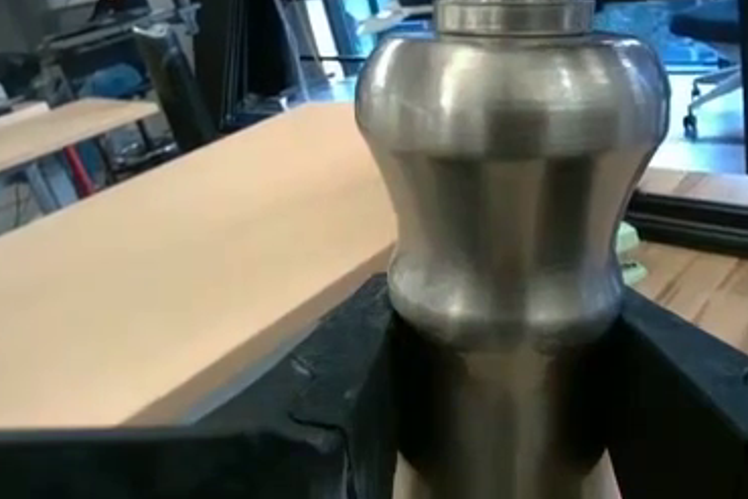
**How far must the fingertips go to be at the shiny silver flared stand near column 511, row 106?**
4.6 cm

